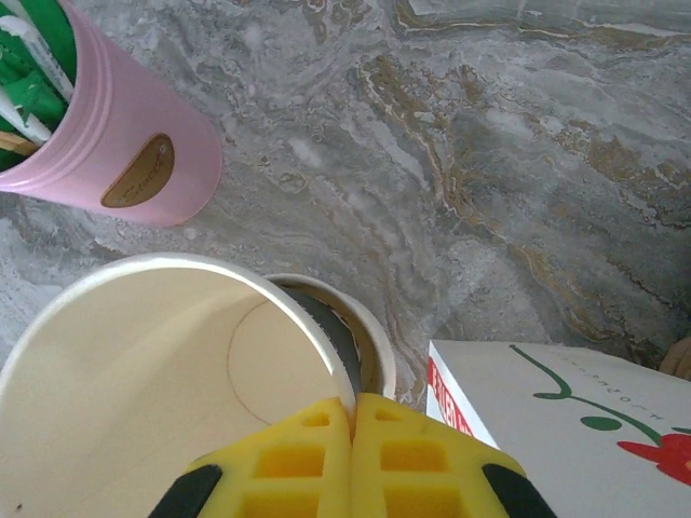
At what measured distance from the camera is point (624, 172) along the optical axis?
0.997ft

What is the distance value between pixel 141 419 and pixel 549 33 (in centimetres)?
36.2

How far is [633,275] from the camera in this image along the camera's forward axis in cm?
29.8

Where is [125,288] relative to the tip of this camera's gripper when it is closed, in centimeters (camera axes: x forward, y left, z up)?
(1.2, 5.6, 2.8)

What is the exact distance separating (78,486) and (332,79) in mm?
311

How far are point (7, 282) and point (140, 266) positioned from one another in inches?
14.54

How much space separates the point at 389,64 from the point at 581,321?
243 mm

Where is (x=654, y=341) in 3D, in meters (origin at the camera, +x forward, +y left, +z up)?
(0.294, -0.217, -0.058)

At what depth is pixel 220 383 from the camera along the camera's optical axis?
0.160 meters

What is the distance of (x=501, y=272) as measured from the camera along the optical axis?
0.311 metres

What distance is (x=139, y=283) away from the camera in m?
0.106

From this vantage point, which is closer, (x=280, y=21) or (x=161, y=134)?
(x=161, y=134)

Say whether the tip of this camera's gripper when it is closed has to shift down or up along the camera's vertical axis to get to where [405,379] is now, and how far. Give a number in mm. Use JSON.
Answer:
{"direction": "down", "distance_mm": 54}

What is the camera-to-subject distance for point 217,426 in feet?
0.503

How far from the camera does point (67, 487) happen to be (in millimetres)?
109

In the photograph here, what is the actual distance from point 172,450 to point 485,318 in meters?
0.236

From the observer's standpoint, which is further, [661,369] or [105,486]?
[661,369]

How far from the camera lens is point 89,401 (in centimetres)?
11.6

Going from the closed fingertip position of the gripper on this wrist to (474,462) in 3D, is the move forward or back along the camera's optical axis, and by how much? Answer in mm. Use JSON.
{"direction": "back", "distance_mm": 30}

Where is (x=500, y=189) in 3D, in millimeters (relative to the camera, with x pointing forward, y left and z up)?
(315, -115, 53)

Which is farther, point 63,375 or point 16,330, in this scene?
point 16,330

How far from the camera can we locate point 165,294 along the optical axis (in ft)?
0.391

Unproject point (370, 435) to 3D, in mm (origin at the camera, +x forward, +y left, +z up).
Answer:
(72, -4, -30)

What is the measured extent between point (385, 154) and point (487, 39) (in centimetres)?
11.9

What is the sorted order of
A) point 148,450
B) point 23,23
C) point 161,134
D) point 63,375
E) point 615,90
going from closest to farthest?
point 63,375
point 148,450
point 23,23
point 161,134
point 615,90

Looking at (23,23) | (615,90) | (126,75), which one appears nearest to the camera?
(23,23)

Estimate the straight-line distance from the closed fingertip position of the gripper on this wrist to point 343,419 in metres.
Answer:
0.015
